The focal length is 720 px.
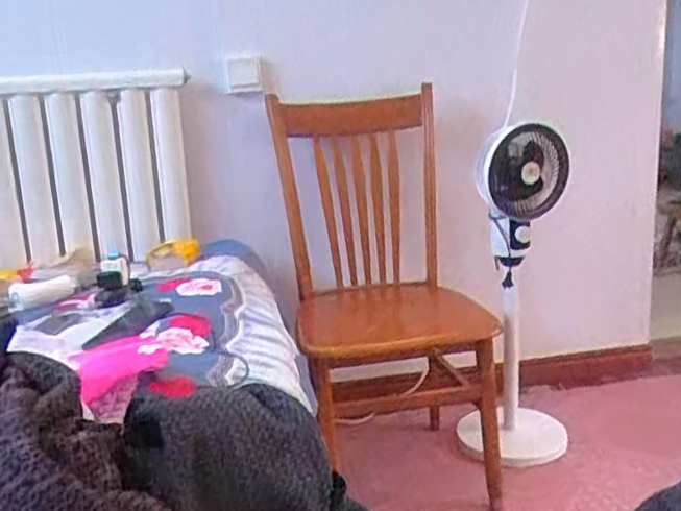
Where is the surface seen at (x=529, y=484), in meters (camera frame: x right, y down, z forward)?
(0.433, 0.526, 1.657)

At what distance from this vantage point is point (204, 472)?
1.995 feet

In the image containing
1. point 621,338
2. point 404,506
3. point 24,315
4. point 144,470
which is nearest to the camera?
point 144,470

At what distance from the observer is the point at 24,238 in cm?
229.3

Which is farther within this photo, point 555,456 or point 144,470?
point 555,456

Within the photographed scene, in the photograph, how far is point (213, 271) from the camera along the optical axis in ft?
4.956

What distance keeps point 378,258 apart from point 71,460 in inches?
63.19

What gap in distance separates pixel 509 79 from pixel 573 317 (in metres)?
0.685

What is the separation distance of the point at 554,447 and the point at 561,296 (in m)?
0.396

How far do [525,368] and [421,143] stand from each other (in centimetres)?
68.6

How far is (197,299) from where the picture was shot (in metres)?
1.380

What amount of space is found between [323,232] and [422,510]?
1019 millimetres

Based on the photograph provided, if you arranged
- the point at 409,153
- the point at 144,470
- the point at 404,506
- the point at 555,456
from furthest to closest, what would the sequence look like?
the point at 409,153
the point at 555,456
the point at 404,506
the point at 144,470

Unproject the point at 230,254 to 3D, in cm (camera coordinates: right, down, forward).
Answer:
(-24.4, -0.1, 160.9)

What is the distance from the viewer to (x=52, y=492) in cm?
50.3

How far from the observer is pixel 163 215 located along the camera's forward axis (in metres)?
2.430

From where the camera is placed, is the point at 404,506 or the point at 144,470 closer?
the point at 144,470

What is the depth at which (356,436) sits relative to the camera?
178.1 centimetres

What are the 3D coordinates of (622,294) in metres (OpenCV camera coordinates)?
(0.825, 0.115, 2.113)

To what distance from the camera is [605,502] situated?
170.9 cm

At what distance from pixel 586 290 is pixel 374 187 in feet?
2.163

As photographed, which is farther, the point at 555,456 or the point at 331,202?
the point at 331,202

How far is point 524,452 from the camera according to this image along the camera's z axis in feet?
5.807
